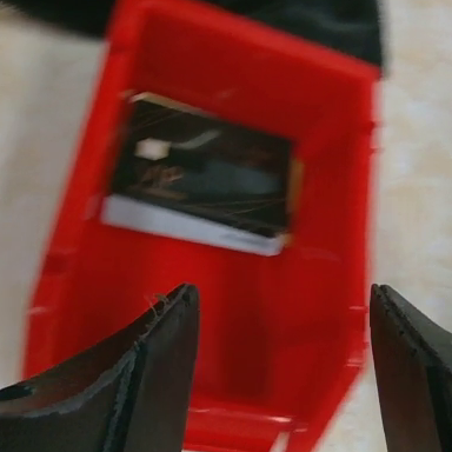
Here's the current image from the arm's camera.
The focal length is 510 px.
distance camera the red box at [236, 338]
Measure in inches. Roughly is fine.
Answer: About 10 inches.
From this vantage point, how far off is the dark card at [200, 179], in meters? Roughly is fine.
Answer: About 0.25 meters.
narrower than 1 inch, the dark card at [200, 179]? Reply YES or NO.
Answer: NO.
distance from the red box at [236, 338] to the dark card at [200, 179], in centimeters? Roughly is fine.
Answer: About 8 centimeters.
